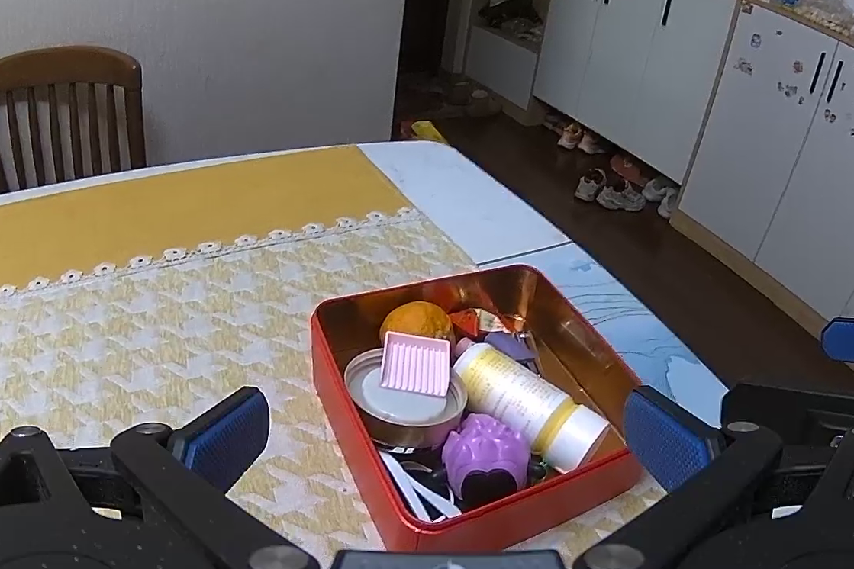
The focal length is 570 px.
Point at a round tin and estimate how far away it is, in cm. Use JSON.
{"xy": [413, 420], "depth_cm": 32.4}
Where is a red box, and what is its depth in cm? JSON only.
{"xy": [345, 324], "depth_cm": 40.1}
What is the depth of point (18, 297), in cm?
41.0
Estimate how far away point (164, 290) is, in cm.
45.6
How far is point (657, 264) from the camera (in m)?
2.000
